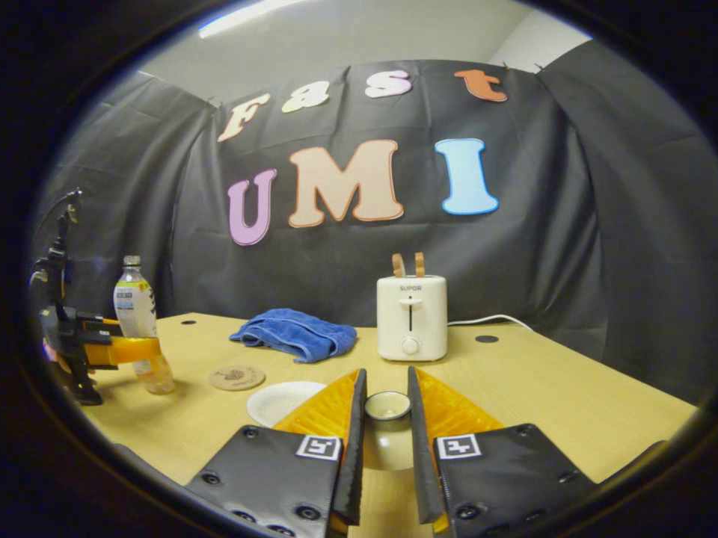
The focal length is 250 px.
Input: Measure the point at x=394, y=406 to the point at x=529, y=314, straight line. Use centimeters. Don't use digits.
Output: Sixty-six centimetres
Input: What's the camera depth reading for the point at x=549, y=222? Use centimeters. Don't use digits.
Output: Fifty-two centimetres
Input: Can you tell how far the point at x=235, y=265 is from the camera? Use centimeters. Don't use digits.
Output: Eighty-four centimetres
